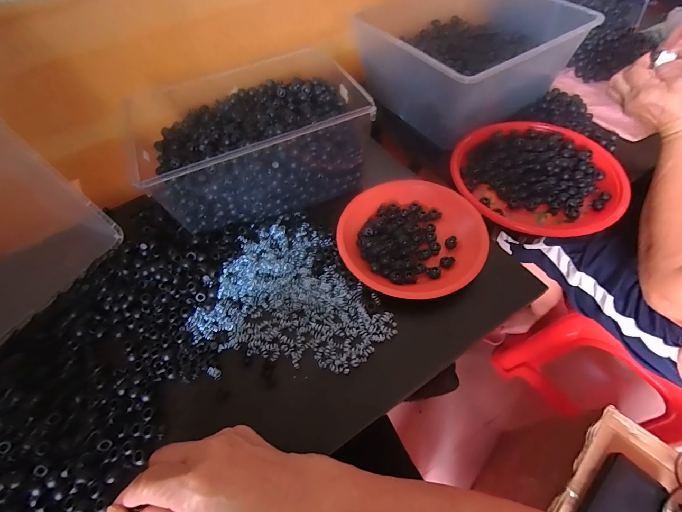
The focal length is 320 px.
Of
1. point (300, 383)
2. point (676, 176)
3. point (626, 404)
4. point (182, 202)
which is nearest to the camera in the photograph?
point (300, 383)

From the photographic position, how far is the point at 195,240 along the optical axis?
445 millimetres

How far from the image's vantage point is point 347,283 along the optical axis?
1.357ft

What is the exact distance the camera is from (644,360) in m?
0.573

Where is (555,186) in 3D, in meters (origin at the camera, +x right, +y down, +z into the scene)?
(0.321, -0.103, 0.478)

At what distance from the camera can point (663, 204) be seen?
456mm

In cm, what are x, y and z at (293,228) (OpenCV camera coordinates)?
(-7.0, -4.1, 47.1)

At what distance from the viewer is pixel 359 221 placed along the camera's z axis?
0.469 m

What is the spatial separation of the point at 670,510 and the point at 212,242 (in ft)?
2.501

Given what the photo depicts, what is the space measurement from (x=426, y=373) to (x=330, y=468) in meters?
0.154

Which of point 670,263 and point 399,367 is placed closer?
point 399,367

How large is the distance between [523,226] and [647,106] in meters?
0.257

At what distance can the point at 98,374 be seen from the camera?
37.6cm

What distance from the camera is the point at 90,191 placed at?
2.720 feet

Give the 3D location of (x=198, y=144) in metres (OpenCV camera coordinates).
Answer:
(-0.203, -0.160, 0.456)

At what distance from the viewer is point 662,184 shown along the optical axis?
1.522 feet

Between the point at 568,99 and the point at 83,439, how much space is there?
2.942 ft

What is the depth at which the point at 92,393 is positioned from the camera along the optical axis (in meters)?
0.366

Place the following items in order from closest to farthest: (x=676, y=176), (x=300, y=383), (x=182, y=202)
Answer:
1. (x=300, y=383)
2. (x=182, y=202)
3. (x=676, y=176)

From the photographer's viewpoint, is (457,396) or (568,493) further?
(457,396)

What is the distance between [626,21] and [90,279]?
3.720 ft

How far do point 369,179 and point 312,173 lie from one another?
178mm

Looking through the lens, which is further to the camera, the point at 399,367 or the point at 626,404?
the point at 626,404
